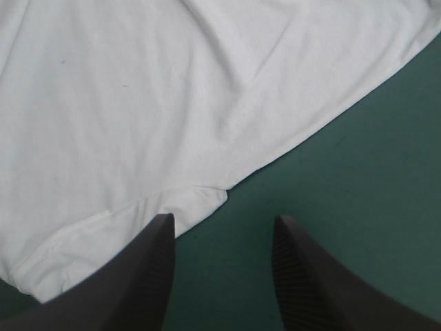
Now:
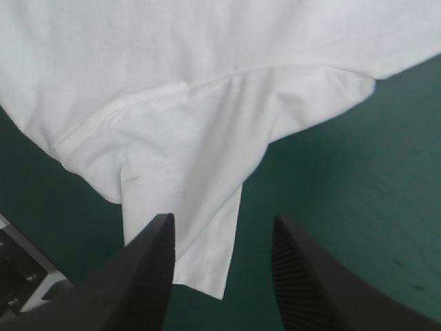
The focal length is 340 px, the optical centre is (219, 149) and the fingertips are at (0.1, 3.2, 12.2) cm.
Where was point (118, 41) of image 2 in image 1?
[61, 187]
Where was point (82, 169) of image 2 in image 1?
[32, 288]
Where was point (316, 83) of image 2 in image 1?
[189, 197]
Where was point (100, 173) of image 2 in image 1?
[47, 289]
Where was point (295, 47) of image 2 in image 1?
[175, 177]
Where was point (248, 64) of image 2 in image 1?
[148, 192]
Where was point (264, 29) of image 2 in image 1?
[156, 168]
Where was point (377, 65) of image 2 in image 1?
[223, 181]
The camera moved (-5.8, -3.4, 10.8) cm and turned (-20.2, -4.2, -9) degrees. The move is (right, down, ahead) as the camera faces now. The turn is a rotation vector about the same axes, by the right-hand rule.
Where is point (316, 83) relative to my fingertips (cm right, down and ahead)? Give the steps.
Match in image 1: (189, 197)
Lens distortion: small
With the camera's turn undone = (189, 197) rotated by (20.2, 4.2, 9) degrees = (216, 73)
Shift in x = 216 − 316 = -100 px
Pixels from centre = 216 − 219 = -3 px
Depth = (focal length × move right − pixels from centre × move ahead) / shift = (340 × (-5.8) − (-3) × 10.8) / (-100) = (-1972 − (-32.4)) / (-100) = -1939.6 / (-100) = 19.4 cm
Right of the camera = (x − centre x) × depth / focal length = (316 − 219) × 19.4 / 340 = 5.5 cm
Down from the camera = (y − centre y) × depth / focal length = (83 − 149) × 19.4 / 340 = -3.8 cm
From the fingertips = (right, down, depth) − fingertips = (5.5, -3.8, 19.4) − (0.1, 3.2, 12.2) = (5.4, -7.0, 7.2) cm
Between the fingers? no
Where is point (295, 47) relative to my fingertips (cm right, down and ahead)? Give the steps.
Match in image 1: (175, 177)
Lens distortion: small
With the camera's turn undone = (175, 177) rotated by (20.2, 4.2, 9) degrees = (205, 50)
Shift in x = 205 − 295 = -90 px
Pixels from centre = 205 − 219 = -14 px
Depth = (focal length × move right − pixels from centre × move ahead) / shift = (340 × (-5.8) − (-14) × 10.8) / (-90) = (-1972 − (-151.2)) / (-90) = -1820.8 / (-90) = 20.2 cm
Right of the camera = (x − centre x) × depth / focal length = (295 − 219) × 20.2 / 340 = 4.5 cm
Down from the camera = (y − centre y) × depth / focal length = (47 − 149) × 20.2 / 340 = -6.1 cm
From the fingertips = (right, down, depth) − fingertips = (4.5, -6.1, 20.2) − (0.1, 3.2, 12.2) = (4.4, -9.3, 8.0) cm
Between the fingers? no
